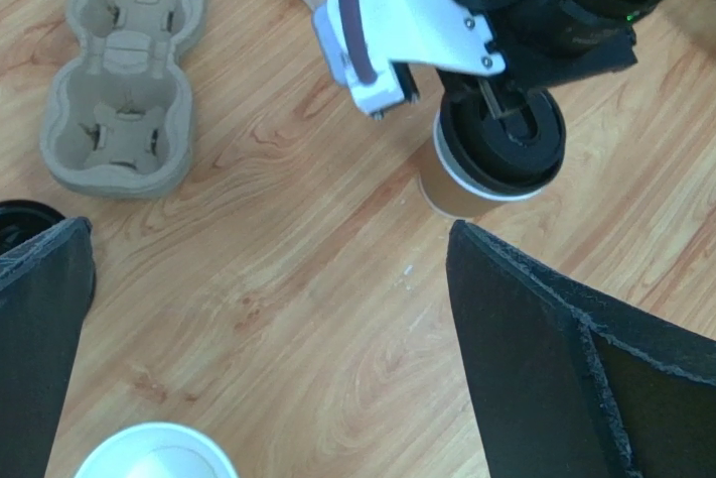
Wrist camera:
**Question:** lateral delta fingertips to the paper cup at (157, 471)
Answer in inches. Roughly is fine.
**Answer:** 2 left

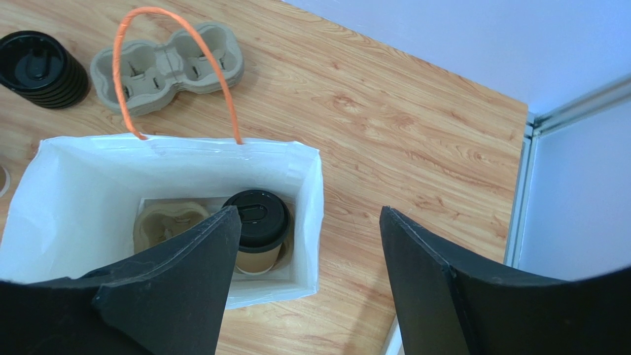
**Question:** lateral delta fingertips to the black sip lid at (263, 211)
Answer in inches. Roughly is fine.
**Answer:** 2 left

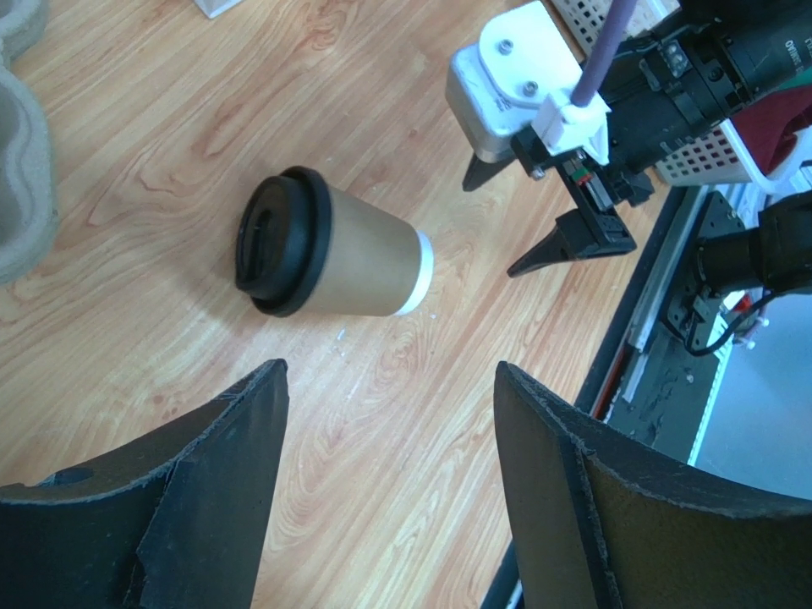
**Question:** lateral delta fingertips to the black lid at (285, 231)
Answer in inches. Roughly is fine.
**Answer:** 2 left

